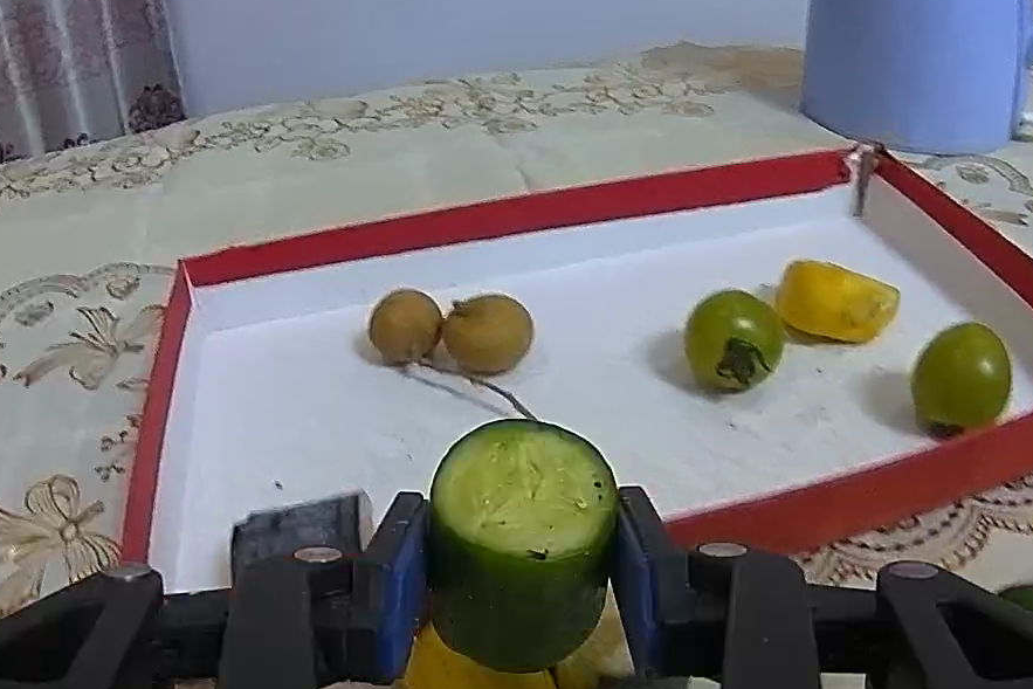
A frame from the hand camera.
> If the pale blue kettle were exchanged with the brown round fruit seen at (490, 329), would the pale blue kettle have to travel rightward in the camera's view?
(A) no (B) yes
A
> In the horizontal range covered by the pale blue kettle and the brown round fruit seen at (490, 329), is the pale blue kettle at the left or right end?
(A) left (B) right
B
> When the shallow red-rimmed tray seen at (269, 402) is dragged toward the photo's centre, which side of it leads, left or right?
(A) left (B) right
B
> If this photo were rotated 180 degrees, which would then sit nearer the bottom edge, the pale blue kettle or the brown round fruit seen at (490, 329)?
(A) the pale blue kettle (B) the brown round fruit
A
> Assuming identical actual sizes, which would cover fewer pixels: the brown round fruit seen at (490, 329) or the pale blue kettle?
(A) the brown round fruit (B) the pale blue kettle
B
